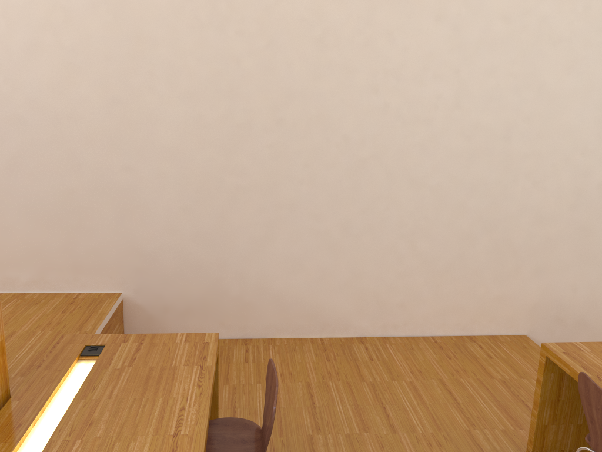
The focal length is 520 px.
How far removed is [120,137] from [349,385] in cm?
226

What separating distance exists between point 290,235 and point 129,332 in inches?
55.2

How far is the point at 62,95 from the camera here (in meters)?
3.48

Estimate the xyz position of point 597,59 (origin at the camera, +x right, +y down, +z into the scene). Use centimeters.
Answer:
(215, -121, 379)

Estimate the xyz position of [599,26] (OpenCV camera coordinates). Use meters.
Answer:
(2.14, -1.43, 3.74)

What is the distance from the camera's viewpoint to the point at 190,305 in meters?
3.89

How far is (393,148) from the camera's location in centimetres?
378

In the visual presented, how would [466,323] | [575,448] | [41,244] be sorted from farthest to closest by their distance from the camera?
1. [466,323]
2. [41,244]
3. [575,448]

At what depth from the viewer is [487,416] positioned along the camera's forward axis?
305 cm

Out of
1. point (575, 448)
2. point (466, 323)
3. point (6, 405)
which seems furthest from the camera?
point (466, 323)

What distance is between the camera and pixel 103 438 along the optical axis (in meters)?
1.77

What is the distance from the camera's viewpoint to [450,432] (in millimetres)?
2881

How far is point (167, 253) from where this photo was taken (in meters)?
3.78

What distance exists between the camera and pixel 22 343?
2.95 meters

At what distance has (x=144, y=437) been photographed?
1.78m

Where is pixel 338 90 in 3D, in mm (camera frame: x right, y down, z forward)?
(261, -949, 3651)

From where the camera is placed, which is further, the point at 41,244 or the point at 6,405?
the point at 41,244

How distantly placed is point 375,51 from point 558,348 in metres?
2.22

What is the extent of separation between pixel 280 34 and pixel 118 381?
8.08ft

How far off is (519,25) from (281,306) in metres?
2.65

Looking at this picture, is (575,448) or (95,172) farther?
(95,172)

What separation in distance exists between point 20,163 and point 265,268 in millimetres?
1833

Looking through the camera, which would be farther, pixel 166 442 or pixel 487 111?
pixel 487 111
